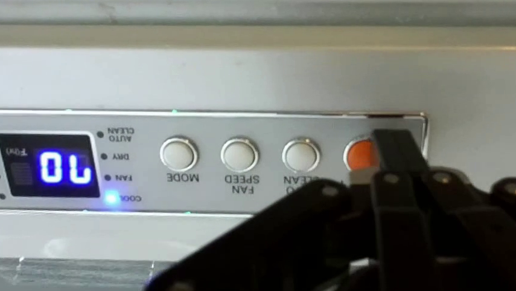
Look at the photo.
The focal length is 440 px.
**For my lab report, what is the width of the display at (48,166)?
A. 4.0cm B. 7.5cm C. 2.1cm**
A

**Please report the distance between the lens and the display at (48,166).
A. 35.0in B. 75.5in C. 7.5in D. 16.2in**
C

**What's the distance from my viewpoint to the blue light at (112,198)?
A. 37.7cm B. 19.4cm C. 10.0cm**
B

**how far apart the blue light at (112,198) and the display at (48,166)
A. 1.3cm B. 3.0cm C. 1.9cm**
B

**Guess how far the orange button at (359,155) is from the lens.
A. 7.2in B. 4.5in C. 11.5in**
A

